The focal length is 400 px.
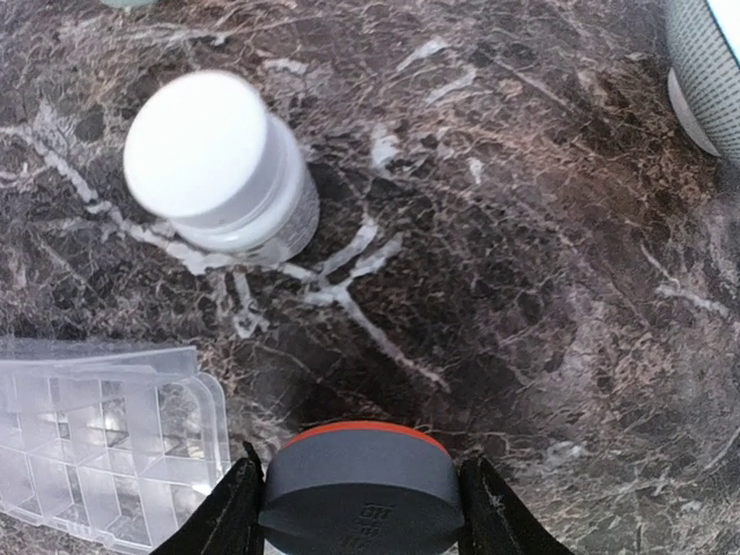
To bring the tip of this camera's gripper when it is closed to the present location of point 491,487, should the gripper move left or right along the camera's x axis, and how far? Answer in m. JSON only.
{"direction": "right", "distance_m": 0.029}

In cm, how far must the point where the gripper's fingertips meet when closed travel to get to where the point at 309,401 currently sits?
3.2

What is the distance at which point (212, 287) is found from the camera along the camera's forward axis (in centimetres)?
12.0

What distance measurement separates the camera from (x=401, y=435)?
84 millimetres

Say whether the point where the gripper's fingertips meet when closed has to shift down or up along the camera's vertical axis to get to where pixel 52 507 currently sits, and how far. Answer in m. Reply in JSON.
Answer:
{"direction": "down", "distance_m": 0.045}

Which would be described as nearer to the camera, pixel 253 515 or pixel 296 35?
pixel 253 515

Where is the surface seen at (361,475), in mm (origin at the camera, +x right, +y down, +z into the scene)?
(0, 40, 73)

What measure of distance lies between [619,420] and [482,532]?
0.265 feet

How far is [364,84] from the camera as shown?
0.124 m

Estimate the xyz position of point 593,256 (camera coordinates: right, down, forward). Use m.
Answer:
(0.081, -0.008, 0.120)

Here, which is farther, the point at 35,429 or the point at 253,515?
the point at 35,429

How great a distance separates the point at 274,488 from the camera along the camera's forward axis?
78 millimetres

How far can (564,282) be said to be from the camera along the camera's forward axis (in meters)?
0.120

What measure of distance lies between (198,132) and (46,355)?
0.397 feet

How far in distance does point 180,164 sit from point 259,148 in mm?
14

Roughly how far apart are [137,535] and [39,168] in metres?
0.152

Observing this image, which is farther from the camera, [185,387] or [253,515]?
[185,387]

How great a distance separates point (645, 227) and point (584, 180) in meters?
0.032

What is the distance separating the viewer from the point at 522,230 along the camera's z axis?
121mm

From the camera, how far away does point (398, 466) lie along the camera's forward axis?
0.251ft

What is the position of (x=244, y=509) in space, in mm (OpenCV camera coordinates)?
(-25, 51, 75)

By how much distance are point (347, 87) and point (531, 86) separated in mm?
67

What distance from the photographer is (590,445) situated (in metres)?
0.116

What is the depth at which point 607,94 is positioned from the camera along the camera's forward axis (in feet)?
0.406

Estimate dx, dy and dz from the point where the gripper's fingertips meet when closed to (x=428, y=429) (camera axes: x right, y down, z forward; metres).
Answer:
(0.021, -0.005, 0.023)
